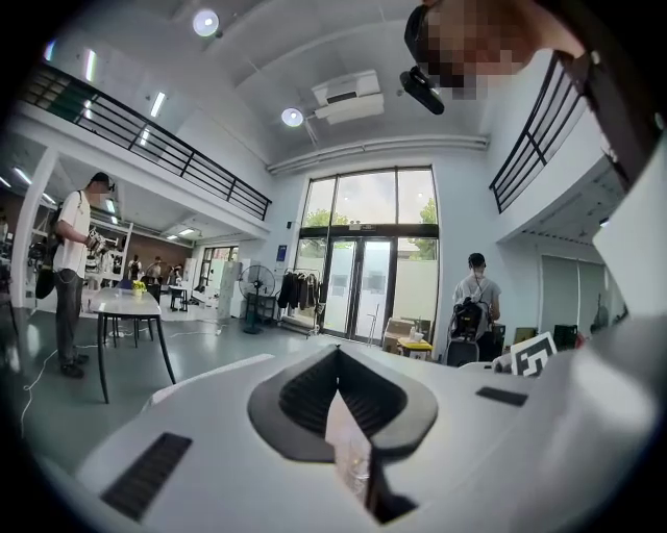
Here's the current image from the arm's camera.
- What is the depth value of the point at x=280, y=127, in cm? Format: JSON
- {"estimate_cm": 382.6}
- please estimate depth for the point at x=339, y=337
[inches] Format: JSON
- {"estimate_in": 139.2}
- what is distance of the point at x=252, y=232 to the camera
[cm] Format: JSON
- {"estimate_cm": 413.4}
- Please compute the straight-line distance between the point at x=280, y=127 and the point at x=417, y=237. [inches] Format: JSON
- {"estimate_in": 203.0}
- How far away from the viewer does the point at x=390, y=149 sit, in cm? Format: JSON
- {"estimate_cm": 334.2}
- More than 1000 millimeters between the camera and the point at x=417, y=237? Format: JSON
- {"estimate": true}
